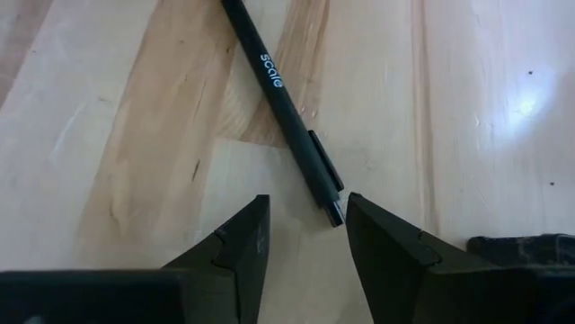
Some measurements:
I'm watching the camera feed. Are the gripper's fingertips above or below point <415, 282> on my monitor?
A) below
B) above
B)
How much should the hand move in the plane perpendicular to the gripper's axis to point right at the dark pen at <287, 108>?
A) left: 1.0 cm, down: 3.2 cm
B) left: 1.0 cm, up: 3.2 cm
B)
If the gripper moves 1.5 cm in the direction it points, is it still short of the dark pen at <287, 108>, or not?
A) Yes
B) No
A)
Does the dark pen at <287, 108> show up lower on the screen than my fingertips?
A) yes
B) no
B)
